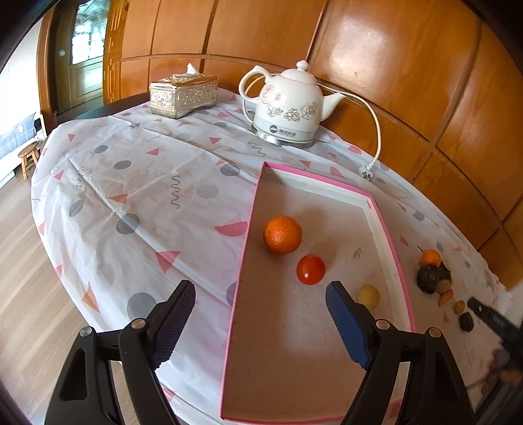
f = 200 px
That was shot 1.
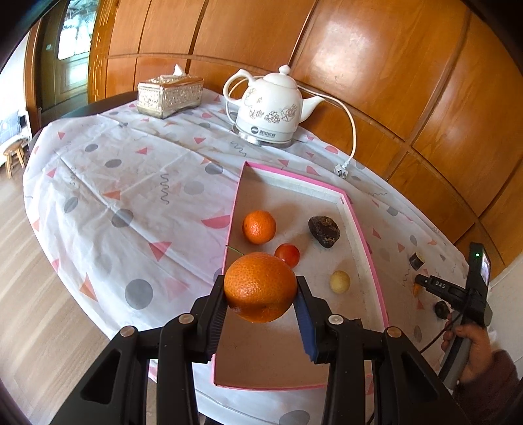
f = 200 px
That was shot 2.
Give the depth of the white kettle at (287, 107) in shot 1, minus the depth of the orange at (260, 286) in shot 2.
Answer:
25.1 centimetres
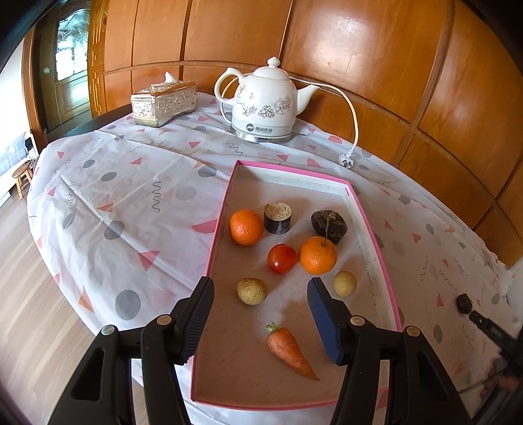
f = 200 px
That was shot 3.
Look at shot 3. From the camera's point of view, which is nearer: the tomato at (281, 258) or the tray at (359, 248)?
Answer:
the tomato
